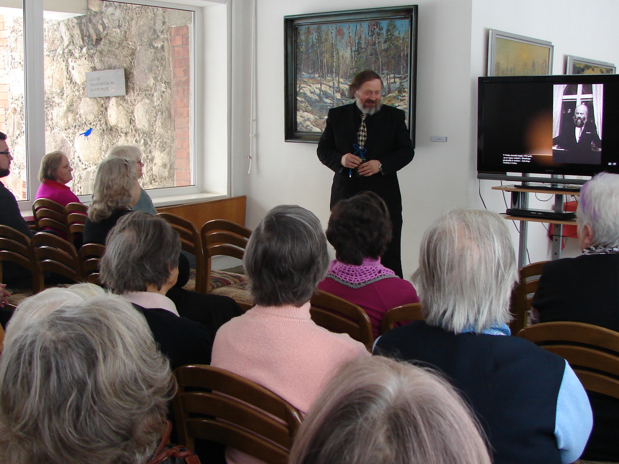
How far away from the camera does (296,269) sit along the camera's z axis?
5.63 ft

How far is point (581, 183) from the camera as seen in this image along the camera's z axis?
4423mm

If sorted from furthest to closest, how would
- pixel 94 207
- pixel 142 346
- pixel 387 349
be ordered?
pixel 94 207
pixel 387 349
pixel 142 346

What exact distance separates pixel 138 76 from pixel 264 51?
1.18 m

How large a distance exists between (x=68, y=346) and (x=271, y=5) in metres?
5.34

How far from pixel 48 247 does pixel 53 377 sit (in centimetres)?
226

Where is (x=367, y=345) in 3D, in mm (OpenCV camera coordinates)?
(175, 343, 1942)

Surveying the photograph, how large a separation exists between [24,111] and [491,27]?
12.1 feet

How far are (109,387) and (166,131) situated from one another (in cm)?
534

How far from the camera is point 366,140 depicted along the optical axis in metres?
4.53

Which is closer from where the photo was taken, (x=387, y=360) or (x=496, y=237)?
(x=387, y=360)

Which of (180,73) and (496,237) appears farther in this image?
(180,73)

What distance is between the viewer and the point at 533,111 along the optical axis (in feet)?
14.9

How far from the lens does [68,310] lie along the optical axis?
3.53 ft

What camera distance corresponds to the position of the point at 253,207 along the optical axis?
248 inches

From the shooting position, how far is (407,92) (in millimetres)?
4956

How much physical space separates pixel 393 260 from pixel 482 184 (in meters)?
1.10

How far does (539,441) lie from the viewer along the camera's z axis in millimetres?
1232

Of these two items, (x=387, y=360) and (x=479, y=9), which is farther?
(x=479, y=9)

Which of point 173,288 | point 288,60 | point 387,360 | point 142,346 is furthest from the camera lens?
point 288,60

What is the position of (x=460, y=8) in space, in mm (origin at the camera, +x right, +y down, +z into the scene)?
(1115, -1651, 4659)

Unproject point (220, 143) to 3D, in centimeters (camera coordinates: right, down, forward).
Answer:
(-87, -86, 619)

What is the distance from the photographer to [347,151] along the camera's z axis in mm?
4603
